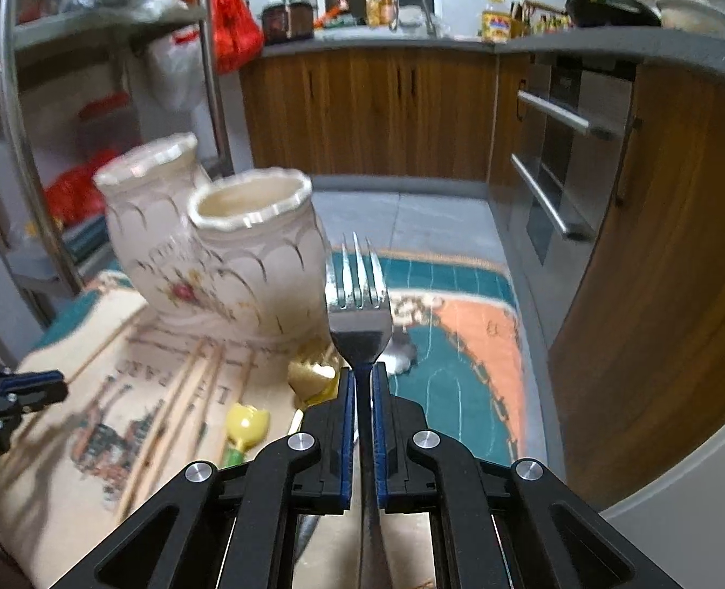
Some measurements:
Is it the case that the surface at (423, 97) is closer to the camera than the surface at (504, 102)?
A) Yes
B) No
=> B
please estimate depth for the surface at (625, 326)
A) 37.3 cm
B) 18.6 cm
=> A
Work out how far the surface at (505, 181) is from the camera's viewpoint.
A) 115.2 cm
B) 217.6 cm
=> A
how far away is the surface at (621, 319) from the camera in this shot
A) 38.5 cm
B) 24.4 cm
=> A
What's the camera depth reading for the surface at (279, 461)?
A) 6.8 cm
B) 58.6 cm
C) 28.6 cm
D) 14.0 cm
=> A
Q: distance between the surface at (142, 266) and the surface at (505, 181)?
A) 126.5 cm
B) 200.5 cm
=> A
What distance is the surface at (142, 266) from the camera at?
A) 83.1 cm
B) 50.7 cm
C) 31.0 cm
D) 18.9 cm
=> D
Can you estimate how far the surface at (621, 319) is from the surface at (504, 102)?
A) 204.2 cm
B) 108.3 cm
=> B
